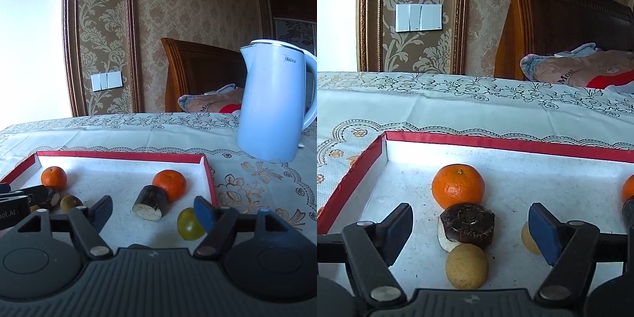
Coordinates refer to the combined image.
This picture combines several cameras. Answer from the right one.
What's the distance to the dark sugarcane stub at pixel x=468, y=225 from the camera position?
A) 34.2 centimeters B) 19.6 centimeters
B
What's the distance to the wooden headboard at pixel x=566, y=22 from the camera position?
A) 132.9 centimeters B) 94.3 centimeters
A
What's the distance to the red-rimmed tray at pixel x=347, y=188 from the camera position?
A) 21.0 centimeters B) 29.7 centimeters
A
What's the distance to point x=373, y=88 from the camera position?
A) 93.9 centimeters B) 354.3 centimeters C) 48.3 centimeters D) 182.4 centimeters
C
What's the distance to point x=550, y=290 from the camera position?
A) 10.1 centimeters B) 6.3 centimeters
B
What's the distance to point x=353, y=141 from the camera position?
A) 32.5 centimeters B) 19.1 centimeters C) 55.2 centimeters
A
